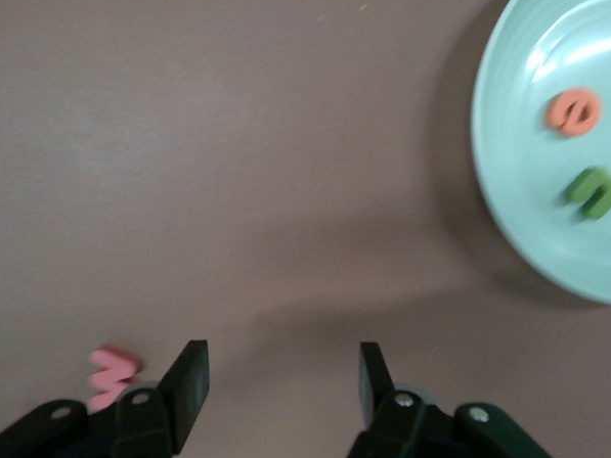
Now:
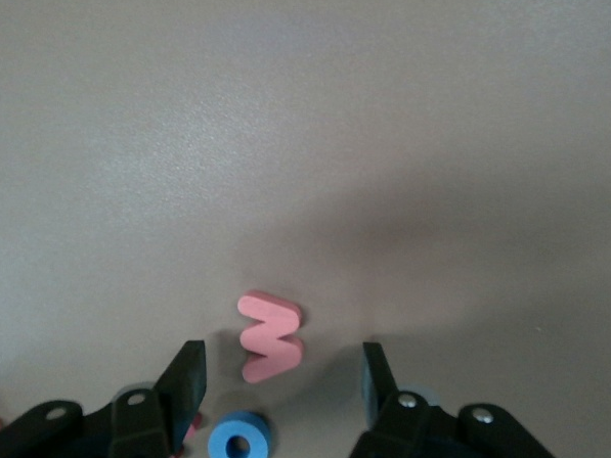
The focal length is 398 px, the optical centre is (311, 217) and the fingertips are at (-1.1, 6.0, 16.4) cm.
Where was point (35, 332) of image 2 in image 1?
out of view
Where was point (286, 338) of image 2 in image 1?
[126, 380]
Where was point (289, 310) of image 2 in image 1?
[129, 361]
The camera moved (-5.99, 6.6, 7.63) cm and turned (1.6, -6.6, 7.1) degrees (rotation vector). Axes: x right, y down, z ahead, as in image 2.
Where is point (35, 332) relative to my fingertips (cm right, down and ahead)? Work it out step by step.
In image 1: out of view, so can't triangulate
Depth by eye ≈ 17.2 cm
Right of the camera ≈ -12.1 cm
Down from the camera ≈ 5.1 cm
Offset = (right, down, depth) - fingertips = (-12.1, 5.1, 17.2) - (-1.1, 6.0, 16.4) = (-11.0, -0.9, 0.8) cm
Would closing now pinch that exact spot? no
